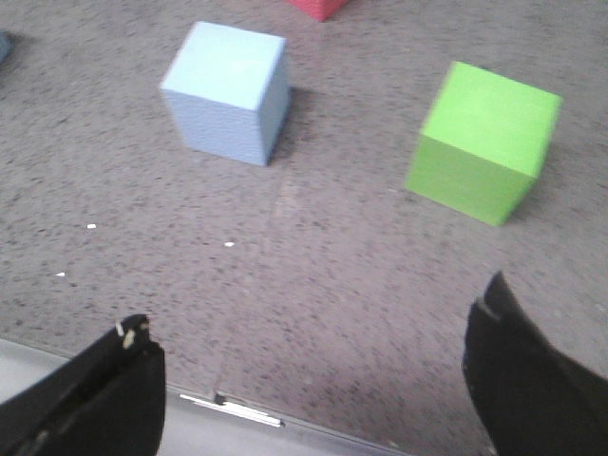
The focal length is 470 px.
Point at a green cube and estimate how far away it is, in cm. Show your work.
Pixel: (486, 132)
Opposite edges: (459, 211), (506, 78)
Size in the image = √((506 - 459)² + (211 - 78)²) = 141 px
True size ≈ 8.2 cm
Distance from the camera = focal length × true size / size in the image = 470 × 8.2 / 141 = 27.3 cm
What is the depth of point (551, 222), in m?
0.297
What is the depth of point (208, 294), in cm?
27.8
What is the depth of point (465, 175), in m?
0.267
